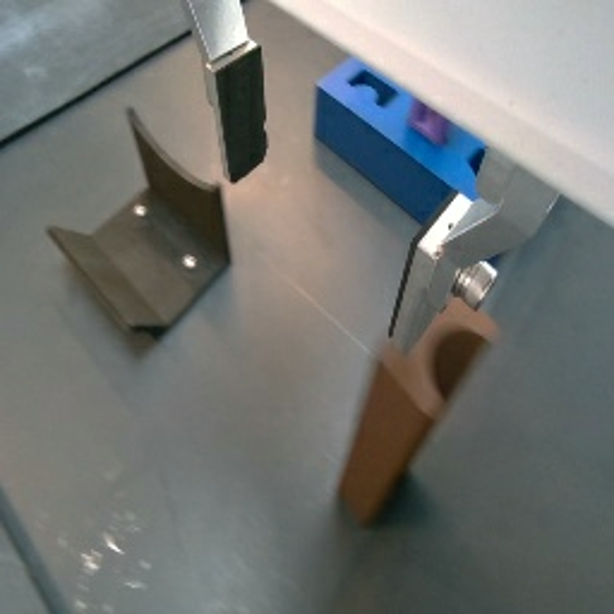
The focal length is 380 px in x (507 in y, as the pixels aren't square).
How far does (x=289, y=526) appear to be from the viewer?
10.28 inches

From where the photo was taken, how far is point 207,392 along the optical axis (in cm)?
30.3

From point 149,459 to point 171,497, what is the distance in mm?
29

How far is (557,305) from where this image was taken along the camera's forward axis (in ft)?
0.94

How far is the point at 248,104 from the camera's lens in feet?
0.49

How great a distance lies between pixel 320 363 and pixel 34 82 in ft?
1.40

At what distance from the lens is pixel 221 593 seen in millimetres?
243

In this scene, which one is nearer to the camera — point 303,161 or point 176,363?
point 176,363

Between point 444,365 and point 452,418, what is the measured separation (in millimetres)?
123

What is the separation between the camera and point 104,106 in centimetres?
46.4

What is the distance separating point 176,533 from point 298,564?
86 millimetres

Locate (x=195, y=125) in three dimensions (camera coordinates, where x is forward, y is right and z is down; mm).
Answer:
(450, -126, -164)

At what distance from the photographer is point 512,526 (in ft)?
0.66

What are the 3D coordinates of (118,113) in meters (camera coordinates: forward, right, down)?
(0.458, -0.224, -0.179)

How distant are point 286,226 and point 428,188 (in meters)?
0.14

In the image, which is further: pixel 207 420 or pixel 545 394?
pixel 207 420

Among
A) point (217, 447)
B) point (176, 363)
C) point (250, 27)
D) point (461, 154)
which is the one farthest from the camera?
point (250, 27)

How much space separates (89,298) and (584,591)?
0.38m

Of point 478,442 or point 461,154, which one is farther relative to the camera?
point 461,154

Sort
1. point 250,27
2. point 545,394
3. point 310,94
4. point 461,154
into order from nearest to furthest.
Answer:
point 545,394 < point 461,154 < point 310,94 < point 250,27

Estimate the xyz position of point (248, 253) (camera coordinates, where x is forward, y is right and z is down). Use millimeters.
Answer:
(366, -51, -39)

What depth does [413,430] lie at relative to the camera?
0.489 feet

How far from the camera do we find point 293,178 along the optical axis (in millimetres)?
414
